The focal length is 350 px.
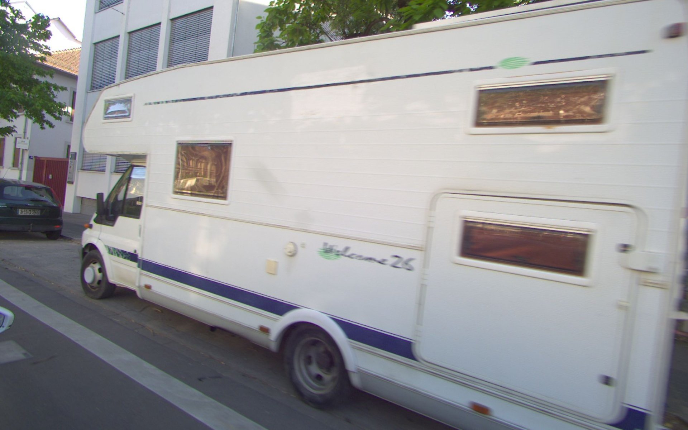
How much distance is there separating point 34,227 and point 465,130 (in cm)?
1064

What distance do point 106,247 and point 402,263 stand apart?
4258mm

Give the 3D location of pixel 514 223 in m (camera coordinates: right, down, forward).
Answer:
(0.98, -0.01, 2.05)

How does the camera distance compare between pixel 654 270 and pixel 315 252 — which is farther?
pixel 315 252

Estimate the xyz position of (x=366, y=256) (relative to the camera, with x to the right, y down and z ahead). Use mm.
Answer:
(156, 227, 2603)

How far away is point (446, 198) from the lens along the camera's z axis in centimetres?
229

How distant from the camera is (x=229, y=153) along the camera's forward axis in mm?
3362

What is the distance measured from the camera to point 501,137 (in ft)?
7.07

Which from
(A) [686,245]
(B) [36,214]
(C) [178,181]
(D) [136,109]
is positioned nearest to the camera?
(A) [686,245]

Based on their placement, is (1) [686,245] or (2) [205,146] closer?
(1) [686,245]

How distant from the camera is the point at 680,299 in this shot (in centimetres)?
171

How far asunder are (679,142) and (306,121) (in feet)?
7.57

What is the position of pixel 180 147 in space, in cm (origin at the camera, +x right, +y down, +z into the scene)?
(-178, -80, 380)

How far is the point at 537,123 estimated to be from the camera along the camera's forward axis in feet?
6.64

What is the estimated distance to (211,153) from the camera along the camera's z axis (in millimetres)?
3534

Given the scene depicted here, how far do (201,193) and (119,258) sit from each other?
1882 millimetres

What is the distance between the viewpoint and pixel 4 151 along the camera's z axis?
22701 millimetres

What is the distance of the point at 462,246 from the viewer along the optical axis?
7.37 ft

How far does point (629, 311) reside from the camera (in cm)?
177

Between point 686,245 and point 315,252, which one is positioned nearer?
point 686,245

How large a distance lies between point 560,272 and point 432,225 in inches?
30.4

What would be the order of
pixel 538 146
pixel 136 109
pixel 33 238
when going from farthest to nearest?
1. pixel 33 238
2. pixel 136 109
3. pixel 538 146

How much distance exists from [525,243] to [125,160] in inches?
187
